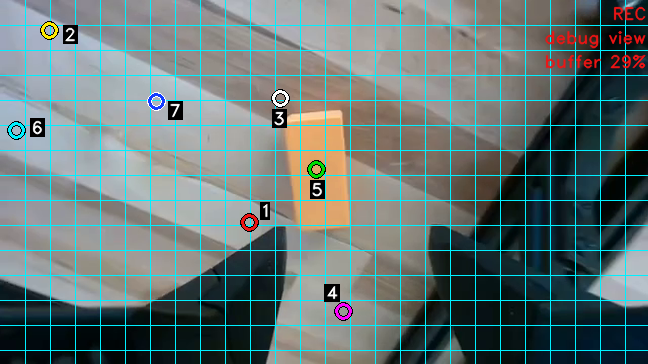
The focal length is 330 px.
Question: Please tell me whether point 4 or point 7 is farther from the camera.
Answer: point 4

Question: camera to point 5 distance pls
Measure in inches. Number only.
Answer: 6.7

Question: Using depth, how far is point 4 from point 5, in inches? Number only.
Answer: 4.7

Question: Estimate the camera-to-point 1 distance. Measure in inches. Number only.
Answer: 8.4

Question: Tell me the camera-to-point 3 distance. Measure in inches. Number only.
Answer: 7.4

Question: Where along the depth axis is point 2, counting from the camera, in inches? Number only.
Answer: 7.0

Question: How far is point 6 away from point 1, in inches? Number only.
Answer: 5.8

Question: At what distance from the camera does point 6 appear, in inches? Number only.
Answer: 7.7

